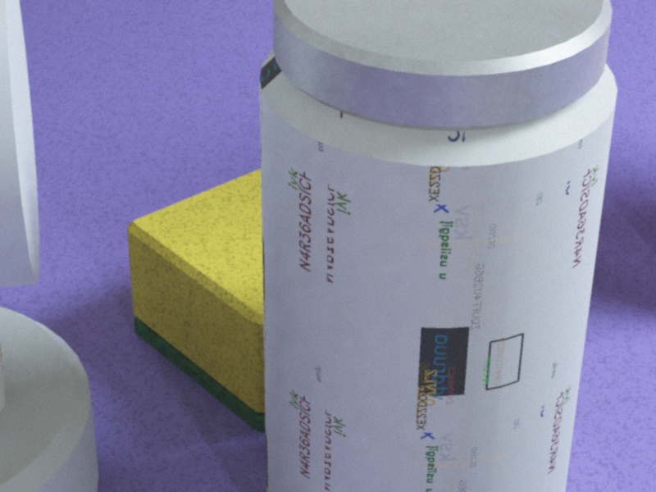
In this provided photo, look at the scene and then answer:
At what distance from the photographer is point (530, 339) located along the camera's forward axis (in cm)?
31.8

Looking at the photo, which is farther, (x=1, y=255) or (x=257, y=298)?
(x=257, y=298)

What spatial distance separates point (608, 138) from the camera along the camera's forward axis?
0.312m

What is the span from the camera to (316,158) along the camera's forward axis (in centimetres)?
29.9

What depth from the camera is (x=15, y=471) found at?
1.149 ft

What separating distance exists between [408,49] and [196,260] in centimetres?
14.7

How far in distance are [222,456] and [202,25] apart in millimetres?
279

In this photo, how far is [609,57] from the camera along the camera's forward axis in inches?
24.30

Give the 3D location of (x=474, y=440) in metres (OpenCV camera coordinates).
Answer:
(0.032, 0.043, 0.328)

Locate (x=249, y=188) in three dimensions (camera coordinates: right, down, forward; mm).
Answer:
(-24, -17, 449)

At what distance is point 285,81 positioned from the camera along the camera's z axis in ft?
1.013

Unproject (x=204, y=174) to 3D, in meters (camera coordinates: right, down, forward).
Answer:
(-0.044, -0.026, 0.535)

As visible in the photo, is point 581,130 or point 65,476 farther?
point 65,476

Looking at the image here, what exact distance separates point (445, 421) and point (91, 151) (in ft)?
0.858

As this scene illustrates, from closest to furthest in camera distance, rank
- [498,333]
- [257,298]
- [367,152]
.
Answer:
1. [367,152]
2. [498,333]
3. [257,298]

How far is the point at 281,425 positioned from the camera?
350 millimetres

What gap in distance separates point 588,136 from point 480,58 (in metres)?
0.032

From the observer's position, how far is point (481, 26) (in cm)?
29.4

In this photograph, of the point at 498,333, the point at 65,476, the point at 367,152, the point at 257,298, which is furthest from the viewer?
the point at 257,298

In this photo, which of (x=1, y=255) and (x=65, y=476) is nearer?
(x=1, y=255)

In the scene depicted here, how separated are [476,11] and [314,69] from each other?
0.117 feet

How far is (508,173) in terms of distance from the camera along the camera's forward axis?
11.47 inches
